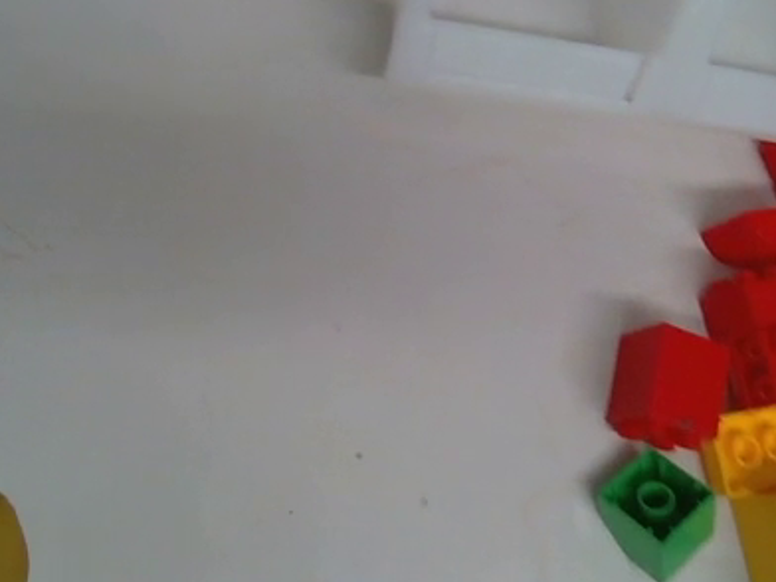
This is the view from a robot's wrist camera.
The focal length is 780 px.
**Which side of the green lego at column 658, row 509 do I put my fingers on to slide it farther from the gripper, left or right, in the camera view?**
Left

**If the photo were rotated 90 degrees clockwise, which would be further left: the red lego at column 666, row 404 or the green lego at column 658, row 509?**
The green lego

